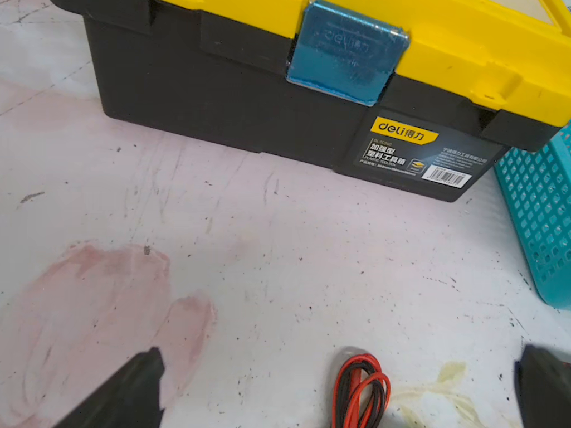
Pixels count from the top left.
the toolbox at (306,24) along-axis offset from the fingertips (inches) = 7
left-right and up-down from the gripper axis to the toolbox at (306,24) (inches; positive means right and down) = [-1, -2]
